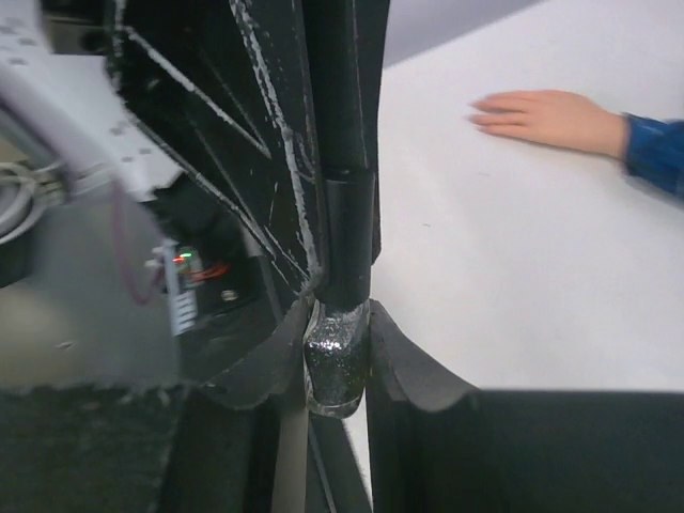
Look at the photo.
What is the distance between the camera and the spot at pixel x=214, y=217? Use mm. 501 mm.
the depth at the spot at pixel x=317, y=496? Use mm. It's 380 mm away.
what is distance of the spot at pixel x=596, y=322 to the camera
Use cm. I'd say 40.5 cm.
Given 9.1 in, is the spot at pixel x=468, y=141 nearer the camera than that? no
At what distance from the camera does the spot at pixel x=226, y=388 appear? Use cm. About 7.5 cm from the camera.
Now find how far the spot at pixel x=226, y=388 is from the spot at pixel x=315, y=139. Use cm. Around 5.5 cm, point to point.
